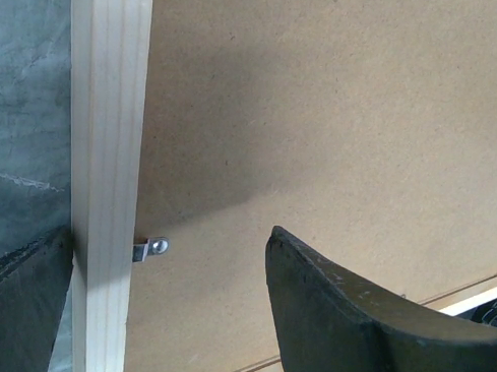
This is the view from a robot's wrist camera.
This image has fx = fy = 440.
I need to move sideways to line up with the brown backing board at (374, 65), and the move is eight centimetres to the right.
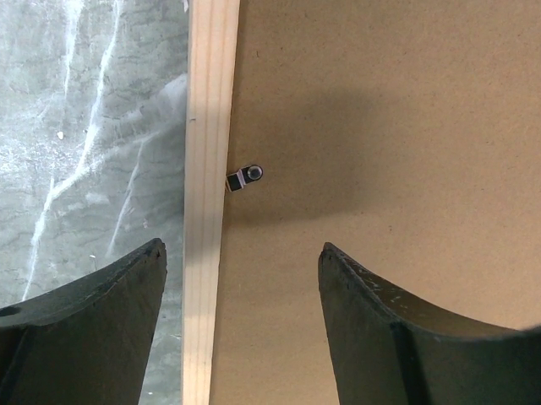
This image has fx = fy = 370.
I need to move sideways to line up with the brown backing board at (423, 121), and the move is eight centimetres to the right.
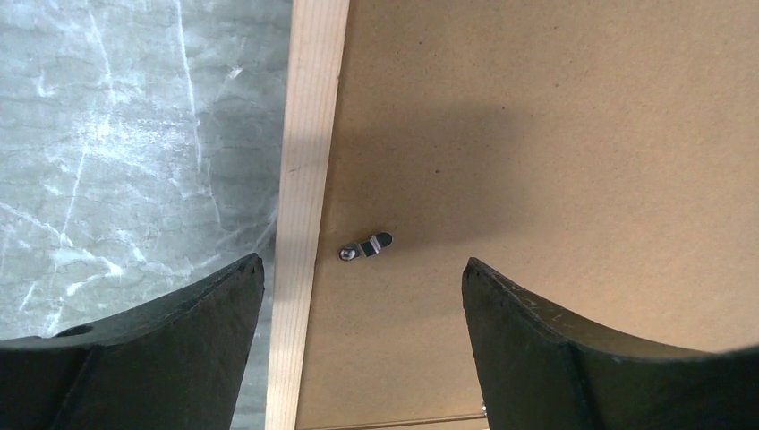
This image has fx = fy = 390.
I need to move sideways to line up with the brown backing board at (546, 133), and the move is seven centimetres to the right.
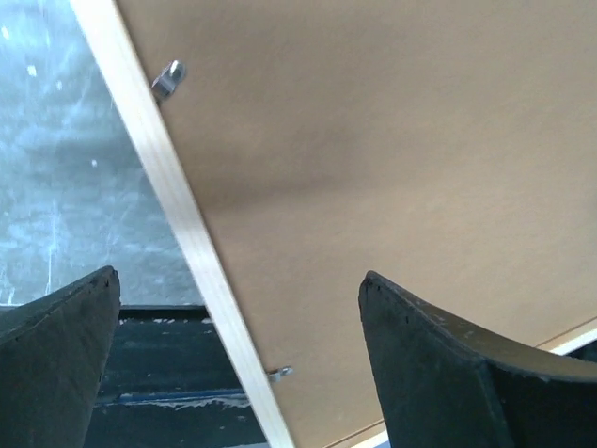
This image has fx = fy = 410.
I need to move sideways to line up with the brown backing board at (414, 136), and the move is nine centimetres to the right.
